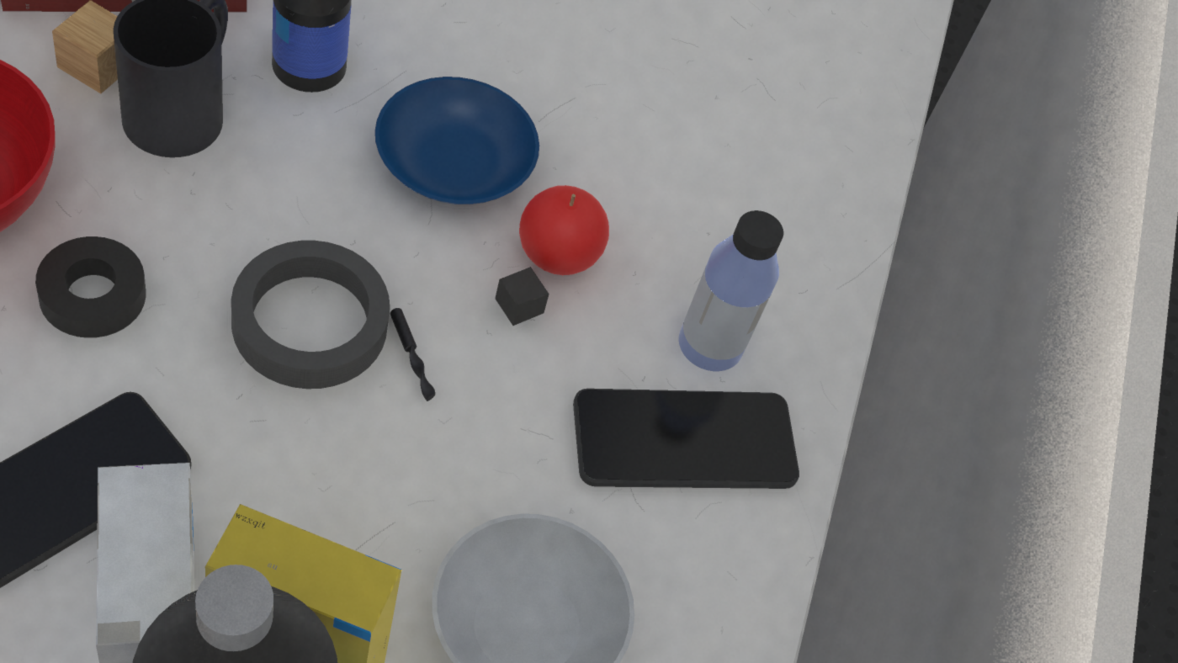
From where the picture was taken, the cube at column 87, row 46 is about 112.0 centimetres away.
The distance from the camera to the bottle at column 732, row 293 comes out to 103.5 centimetres.
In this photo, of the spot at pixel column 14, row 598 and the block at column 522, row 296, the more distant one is the block at column 522, row 296.
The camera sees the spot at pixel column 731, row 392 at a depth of 109.2 centimetres.
